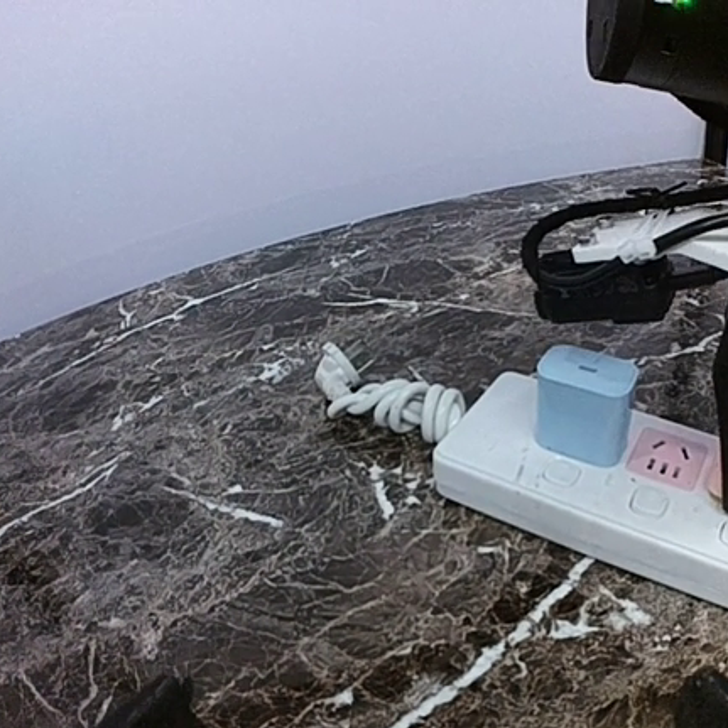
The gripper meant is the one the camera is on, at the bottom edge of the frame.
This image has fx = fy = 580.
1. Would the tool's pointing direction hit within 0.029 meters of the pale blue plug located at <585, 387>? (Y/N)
N
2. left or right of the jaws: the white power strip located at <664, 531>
right
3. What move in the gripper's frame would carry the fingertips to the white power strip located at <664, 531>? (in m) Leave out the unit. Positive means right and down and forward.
(0.092, 0.048, 0.119)
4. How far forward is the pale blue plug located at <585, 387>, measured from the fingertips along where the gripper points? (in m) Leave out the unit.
0.155
